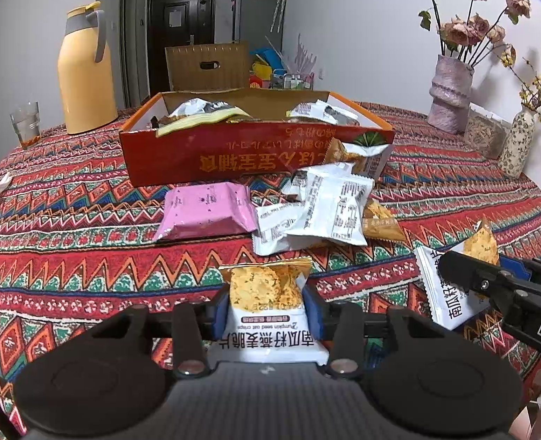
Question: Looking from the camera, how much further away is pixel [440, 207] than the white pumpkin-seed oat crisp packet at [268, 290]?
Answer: 0.150 metres.

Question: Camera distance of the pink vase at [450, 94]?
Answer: 0.568 metres, roughly.

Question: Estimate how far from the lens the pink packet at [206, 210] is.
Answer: Its depth is about 0.216 metres.

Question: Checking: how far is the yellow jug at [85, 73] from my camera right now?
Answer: Close to 0.391 metres.

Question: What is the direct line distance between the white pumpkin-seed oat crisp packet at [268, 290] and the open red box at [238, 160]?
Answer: About 0.181 metres, straight-line.

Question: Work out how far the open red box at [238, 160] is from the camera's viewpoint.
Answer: Looks like 0.282 metres.

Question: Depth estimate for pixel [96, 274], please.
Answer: Pixel [96, 274] sits about 0.175 metres away.

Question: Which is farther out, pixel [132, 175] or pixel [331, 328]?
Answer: That would be pixel [132, 175].

